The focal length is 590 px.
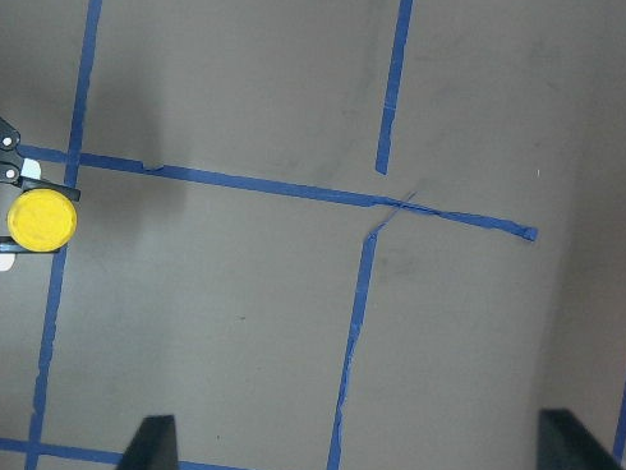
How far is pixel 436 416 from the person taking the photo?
497mm

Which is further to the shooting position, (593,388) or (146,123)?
(593,388)

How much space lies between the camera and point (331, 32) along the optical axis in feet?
1.522

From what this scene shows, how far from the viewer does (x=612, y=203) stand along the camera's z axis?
487 millimetres

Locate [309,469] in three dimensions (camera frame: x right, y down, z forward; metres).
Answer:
(-0.003, 0.193, 0.497)

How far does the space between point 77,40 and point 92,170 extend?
0.334ft

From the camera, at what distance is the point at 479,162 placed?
1.572ft

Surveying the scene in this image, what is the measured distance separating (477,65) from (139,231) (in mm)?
300

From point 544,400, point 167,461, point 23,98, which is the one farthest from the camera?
point 544,400

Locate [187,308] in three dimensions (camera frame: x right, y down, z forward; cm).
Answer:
(-10.1, 5.9, 47.9)

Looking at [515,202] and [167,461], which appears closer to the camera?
[167,461]

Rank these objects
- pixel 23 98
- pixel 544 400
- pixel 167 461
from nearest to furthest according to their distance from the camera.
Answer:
pixel 167 461, pixel 23 98, pixel 544 400

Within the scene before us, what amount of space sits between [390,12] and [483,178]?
0.152 metres

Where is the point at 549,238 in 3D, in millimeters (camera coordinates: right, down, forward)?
(194, 2, 488)

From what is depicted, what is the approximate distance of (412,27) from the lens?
0.466m

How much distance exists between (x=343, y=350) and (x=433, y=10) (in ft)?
0.927

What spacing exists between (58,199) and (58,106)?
0.482ft

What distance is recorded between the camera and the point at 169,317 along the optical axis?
0.479 m

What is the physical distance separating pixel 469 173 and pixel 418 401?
0.631 ft

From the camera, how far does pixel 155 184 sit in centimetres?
46.9

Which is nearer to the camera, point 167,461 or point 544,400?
point 167,461

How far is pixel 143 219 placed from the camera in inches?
18.55

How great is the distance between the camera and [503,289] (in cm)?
49.0
